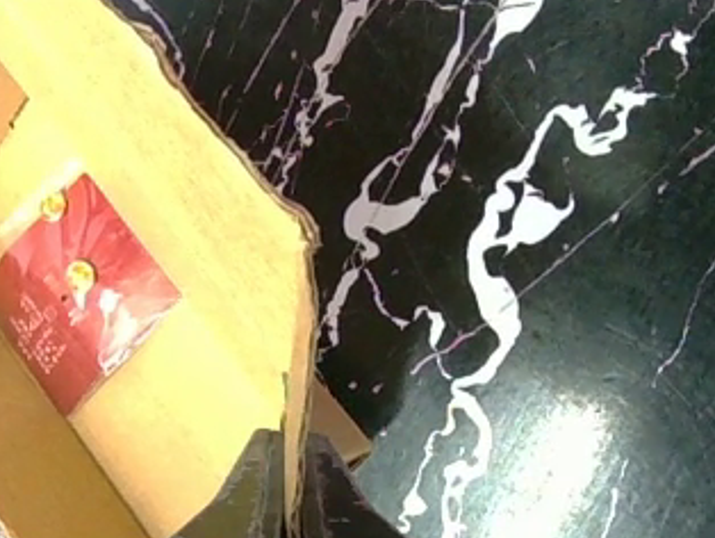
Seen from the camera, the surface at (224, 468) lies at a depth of 121 mm.
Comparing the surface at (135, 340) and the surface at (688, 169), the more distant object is the surface at (135, 340).
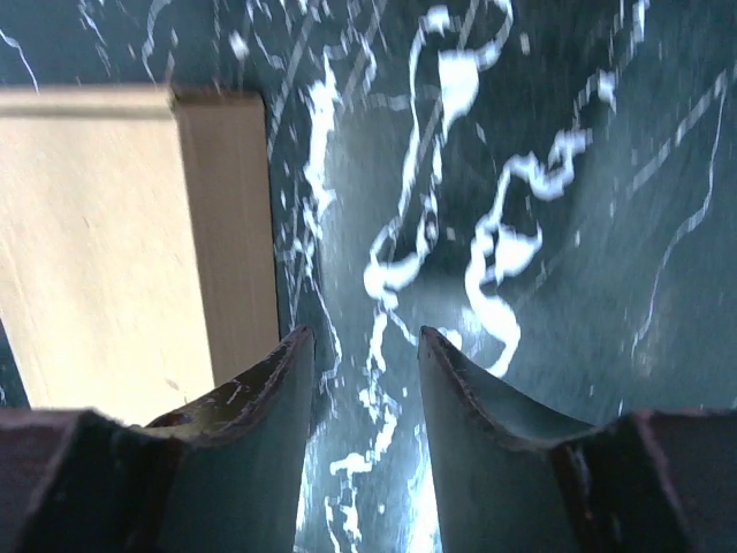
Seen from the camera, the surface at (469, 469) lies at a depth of 72 mm.
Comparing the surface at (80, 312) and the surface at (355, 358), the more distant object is the surface at (355, 358).
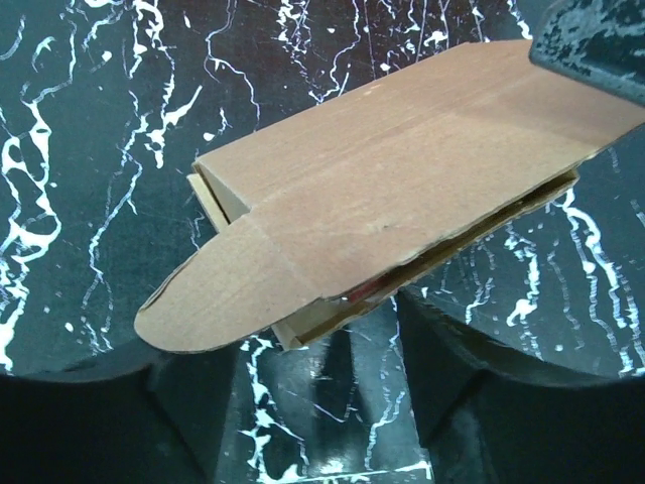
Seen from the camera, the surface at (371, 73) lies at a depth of 279 mm.
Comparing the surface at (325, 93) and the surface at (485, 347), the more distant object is the surface at (325, 93).
